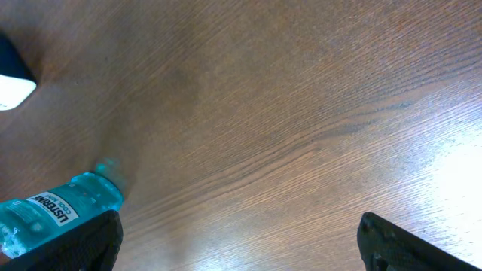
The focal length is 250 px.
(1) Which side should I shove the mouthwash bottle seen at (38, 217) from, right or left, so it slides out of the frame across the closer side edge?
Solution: Right.
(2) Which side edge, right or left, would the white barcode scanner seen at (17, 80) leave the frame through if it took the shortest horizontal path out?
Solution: Left.
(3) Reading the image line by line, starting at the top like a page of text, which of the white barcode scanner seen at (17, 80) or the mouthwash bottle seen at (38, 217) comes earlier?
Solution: The white barcode scanner.
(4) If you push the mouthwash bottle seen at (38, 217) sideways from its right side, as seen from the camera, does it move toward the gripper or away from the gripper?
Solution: Away from the gripper.
